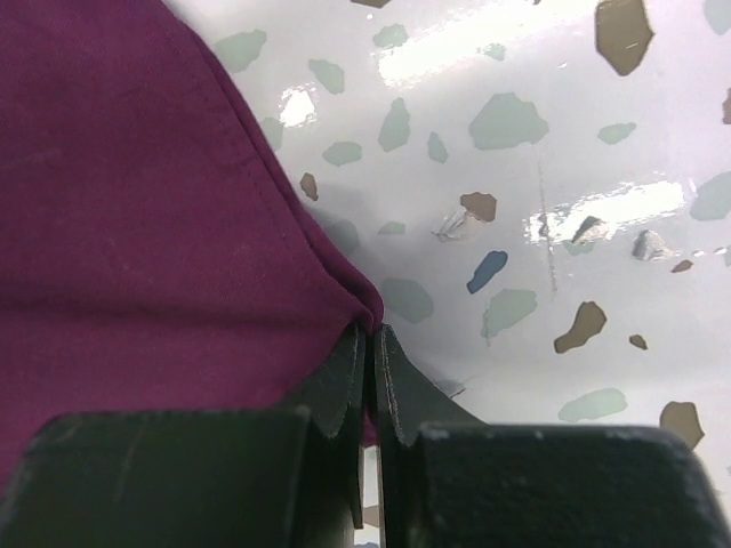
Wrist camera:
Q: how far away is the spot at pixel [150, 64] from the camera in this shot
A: 12.8 cm
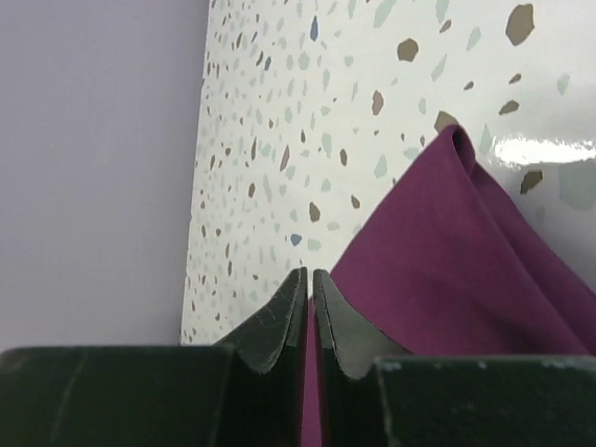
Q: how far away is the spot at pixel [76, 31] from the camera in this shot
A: 60.2 cm
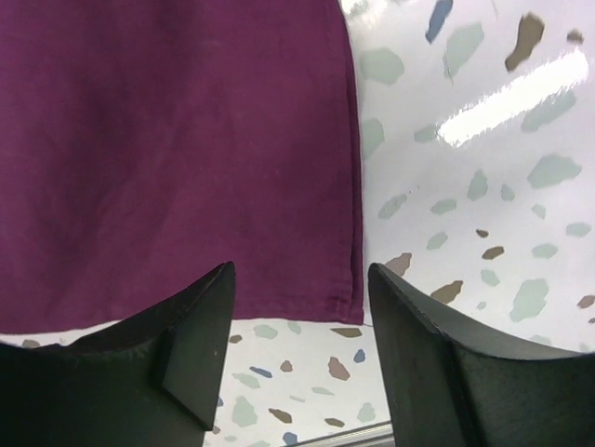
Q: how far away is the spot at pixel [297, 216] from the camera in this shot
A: 18.5 cm
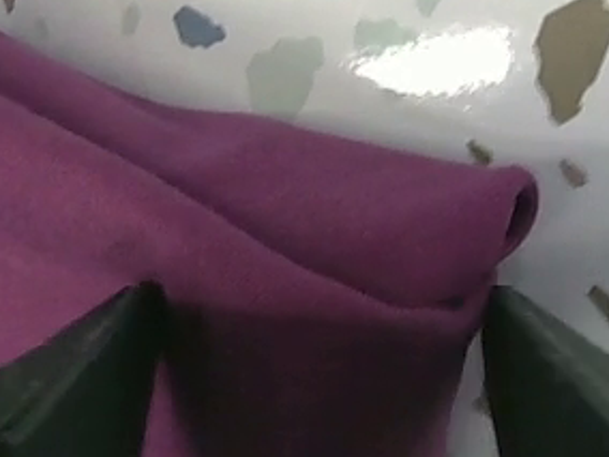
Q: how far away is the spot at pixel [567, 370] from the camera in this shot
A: 10.1 cm
